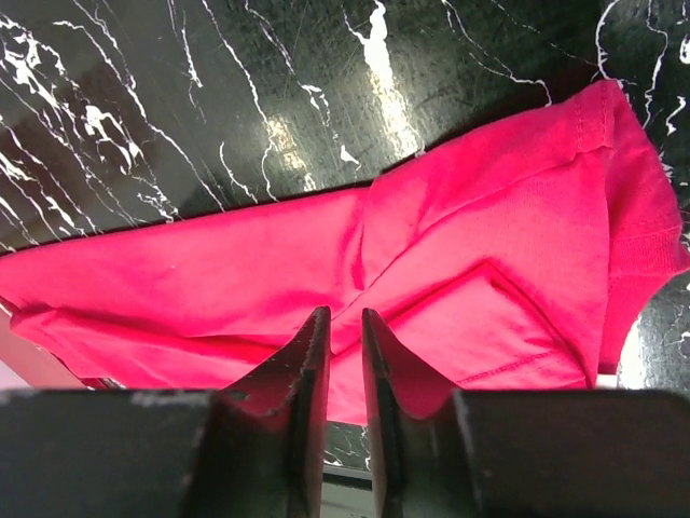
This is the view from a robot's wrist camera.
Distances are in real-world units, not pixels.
[request] I'd like to know the distance between pixel (x=263, y=303) and pixel (x=150, y=160). Answer in a sentence.
[reply] The distance from pixel (x=263, y=303) to pixel (x=150, y=160) is 12.0 centimeters.
[request] Tell me whether pixel (x=308, y=394) is closer to the camera than pixel (x=567, y=271). (yes/no)
[reply] yes
[request] Find the distance between pixel (x=419, y=284) and pixel (x=398, y=71). Answer in a sentence.
[reply] distance from pixel (x=419, y=284) to pixel (x=398, y=71) is roughly 10.3 centimeters
[request] What is the distance between pixel (x=567, y=271) and pixel (x=387, y=236), measured point to point? Answer in a sentence.
[reply] The Euclidean distance from pixel (x=567, y=271) to pixel (x=387, y=236) measures 8.6 centimeters.
[request] Pixel (x=398, y=71) or pixel (x=387, y=236): which one is nearer the camera? Answer in a sentence.
[reply] Measured from the camera, the closer of pixel (x=398, y=71) and pixel (x=387, y=236) is pixel (x=398, y=71).
[request] Which one's nearer, pixel (x=150, y=160) or pixel (x=419, y=284)? Answer in a sentence.
[reply] Weighing pixel (x=150, y=160) against pixel (x=419, y=284) for camera distance, the nearer is pixel (x=419, y=284).
[request] Give me the range from the camera to pixel (x=263, y=303). Answer in a sentence.
[reply] The camera is separated from pixel (x=263, y=303) by 30.2 centimeters.
